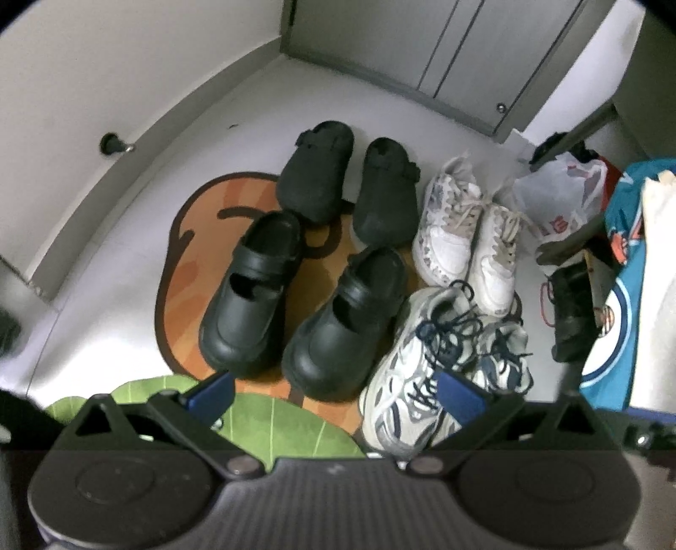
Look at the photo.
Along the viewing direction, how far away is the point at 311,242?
529 millimetres
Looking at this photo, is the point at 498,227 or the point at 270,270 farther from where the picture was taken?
the point at 498,227
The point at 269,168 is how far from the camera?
580 millimetres
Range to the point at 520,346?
404 millimetres
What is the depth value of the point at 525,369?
374 millimetres
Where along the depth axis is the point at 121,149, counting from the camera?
401 millimetres
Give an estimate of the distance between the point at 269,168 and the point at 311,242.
194 millimetres
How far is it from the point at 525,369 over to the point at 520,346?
42 millimetres
